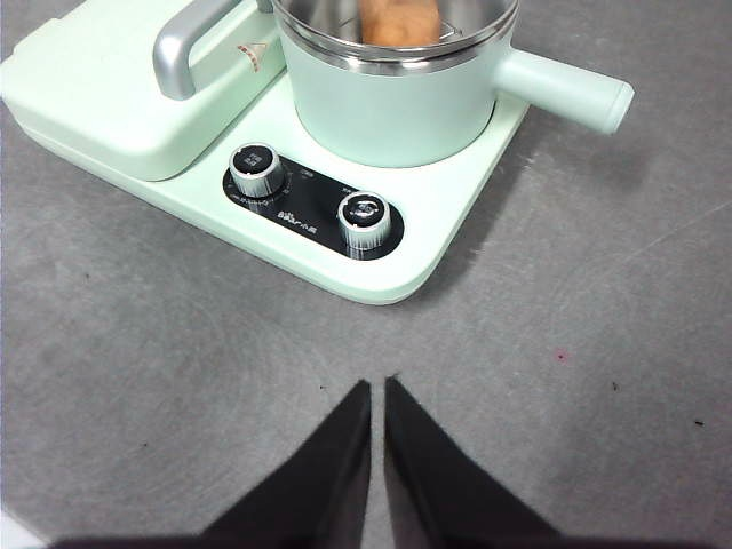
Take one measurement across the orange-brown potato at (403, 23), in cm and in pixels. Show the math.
Actual size ~ 5.2 cm
Edge pixels: (361, 23), (439, 23)
Apparent size = 439 - 361 = 78 px
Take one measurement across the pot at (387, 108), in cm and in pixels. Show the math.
Actual size ~ 21.0 cm
Edge pixels: (292, 83), (625, 83)
Apparent size = 625 - 292 = 333 px
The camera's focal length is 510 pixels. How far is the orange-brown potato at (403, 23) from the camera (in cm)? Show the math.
Depth = focal length * actual size / apparent size = 510 * 5.2 / 78 = 34.0 cm
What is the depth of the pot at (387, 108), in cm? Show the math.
Depth = focal length * actual size / apparent size = 510 * 21.0 / 333 = 32.2 cm
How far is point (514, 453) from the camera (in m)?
0.32
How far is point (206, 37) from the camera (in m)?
0.36
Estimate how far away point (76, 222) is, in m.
0.41
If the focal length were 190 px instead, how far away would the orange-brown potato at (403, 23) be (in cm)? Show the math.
Depth = focal length * actual size / apparent size = 190 * 5.2 / 78 = 12.7 cm
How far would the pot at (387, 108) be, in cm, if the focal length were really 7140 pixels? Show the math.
Depth = focal length * actual size / apparent size = 7140 * 21.0 / 333 = 450.3 cm
